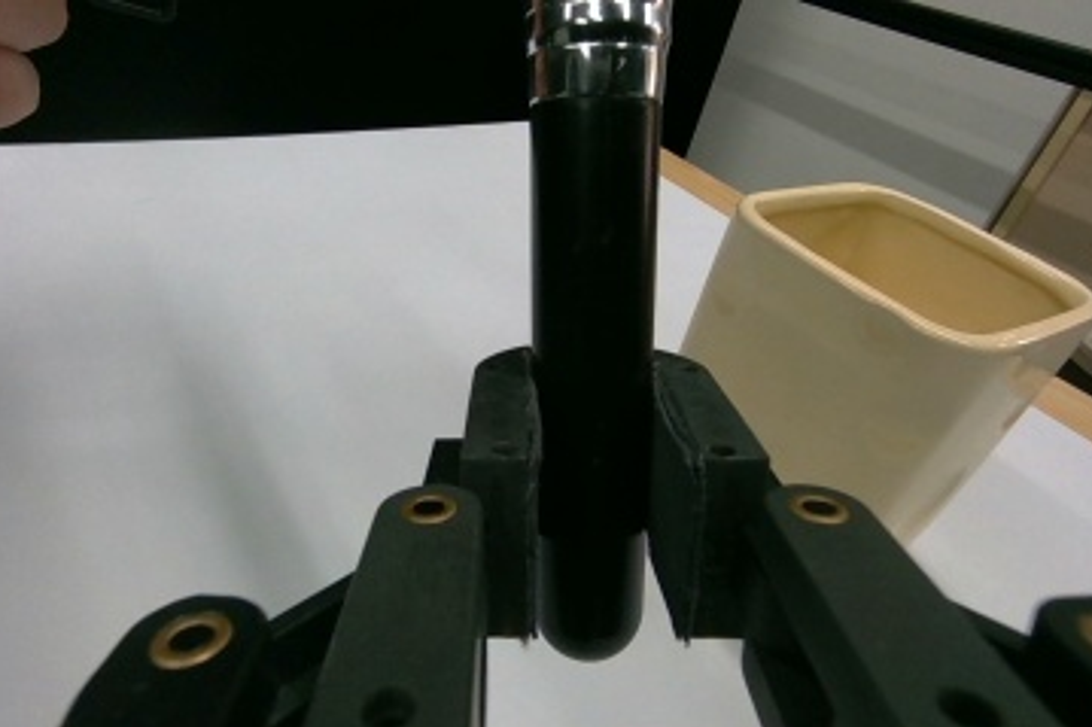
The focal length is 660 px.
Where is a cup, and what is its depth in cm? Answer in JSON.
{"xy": [883, 333], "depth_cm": 15.6}
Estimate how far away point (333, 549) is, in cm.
20.5
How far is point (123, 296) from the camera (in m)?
0.29
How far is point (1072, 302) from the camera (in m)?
0.18
